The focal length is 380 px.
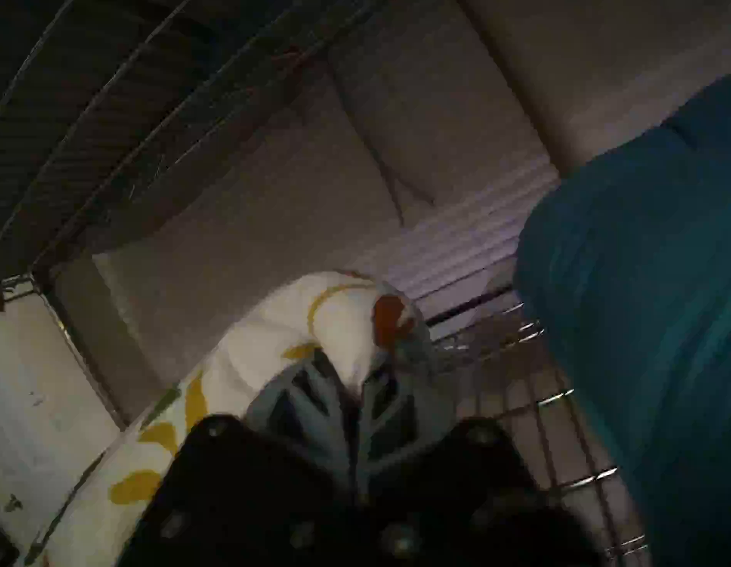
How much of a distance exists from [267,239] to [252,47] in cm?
30.9

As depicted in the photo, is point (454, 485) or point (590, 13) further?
point (590, 13)

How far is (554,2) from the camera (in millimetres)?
349

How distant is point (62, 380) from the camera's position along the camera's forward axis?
72.6 cm

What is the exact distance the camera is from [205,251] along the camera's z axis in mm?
627

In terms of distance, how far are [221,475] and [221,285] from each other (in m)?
0.62

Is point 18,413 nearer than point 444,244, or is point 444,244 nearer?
point 444,244

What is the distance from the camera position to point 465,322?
527 mm

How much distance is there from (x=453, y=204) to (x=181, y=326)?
1.796ft

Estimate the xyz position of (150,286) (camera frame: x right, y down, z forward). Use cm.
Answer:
(-41.3, 0.9, 68.8)

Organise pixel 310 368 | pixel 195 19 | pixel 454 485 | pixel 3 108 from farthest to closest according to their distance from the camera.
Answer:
pixel 195 19
pixel 3 108
pixel 310 368
pixel 454 485

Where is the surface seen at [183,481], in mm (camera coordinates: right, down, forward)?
(-33, 37, 65)

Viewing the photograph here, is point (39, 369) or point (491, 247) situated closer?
point (491, 247)

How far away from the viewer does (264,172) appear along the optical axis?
0.55 m

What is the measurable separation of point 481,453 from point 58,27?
0.30 m

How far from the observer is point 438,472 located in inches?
2.76

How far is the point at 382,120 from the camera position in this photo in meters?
0.48

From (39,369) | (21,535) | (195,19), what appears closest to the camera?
(195,19)

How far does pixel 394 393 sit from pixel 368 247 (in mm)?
455

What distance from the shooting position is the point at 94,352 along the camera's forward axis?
1.898 ft

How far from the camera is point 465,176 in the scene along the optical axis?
0.48 meters

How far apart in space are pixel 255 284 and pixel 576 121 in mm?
511

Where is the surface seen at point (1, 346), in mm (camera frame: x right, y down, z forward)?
(-898, 171, 770)
